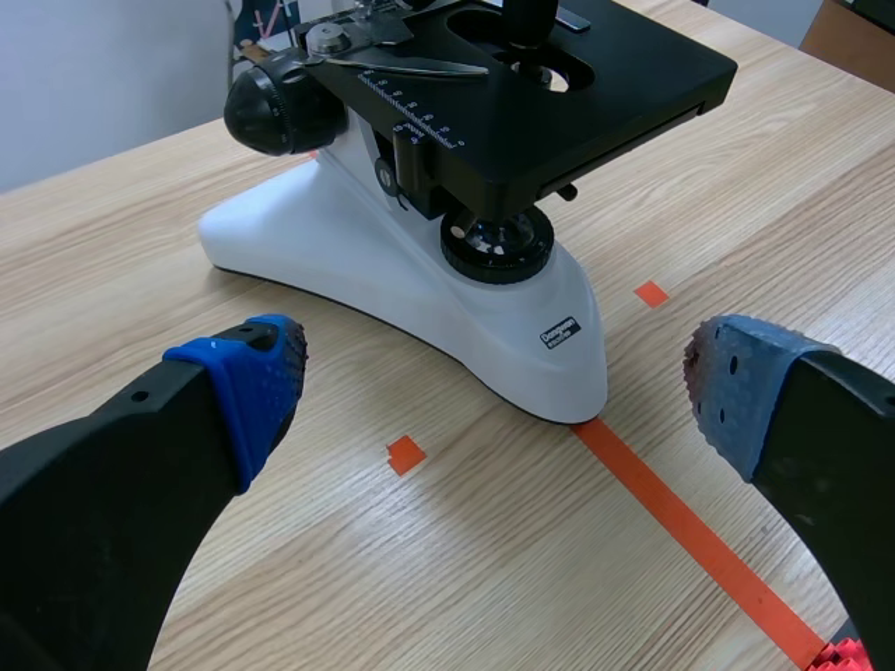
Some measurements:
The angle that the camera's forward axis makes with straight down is 37 deg.
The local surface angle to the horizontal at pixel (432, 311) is 81 deg.
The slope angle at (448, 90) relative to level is 3 deg.
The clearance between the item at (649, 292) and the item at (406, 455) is 20.0 cm.
